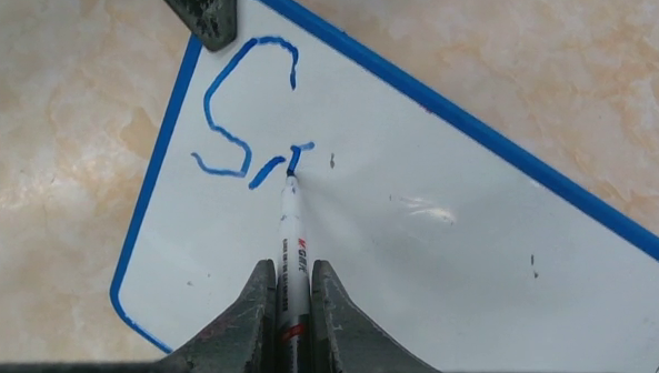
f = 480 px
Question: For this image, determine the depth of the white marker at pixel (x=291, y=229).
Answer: ~15.6 centimetres

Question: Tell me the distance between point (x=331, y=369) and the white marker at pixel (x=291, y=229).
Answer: ~9.1 centimetres

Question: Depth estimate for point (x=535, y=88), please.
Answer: ~37.7 centimetres

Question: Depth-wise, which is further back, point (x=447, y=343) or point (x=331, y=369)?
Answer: Point (x=447, y=343)

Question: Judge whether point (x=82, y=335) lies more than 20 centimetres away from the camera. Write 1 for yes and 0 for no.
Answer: 1

